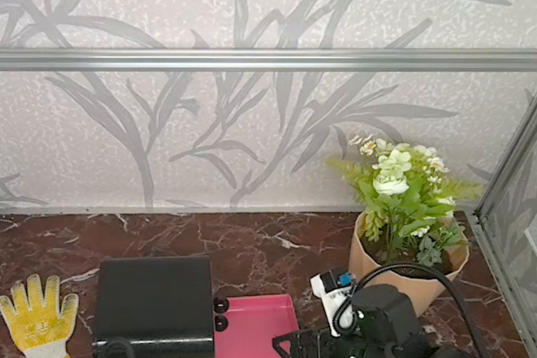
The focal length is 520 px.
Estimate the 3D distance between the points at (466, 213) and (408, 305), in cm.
75.5
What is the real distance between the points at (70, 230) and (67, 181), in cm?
11.5
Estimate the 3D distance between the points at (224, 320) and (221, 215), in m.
0.373
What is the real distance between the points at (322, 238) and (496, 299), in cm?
37.8
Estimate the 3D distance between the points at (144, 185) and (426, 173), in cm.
62.2
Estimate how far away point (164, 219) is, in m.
1.225
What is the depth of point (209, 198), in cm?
125.0
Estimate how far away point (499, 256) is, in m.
1.210
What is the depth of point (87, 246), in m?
1.168
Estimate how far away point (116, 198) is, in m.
1.250
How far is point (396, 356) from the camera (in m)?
0.608
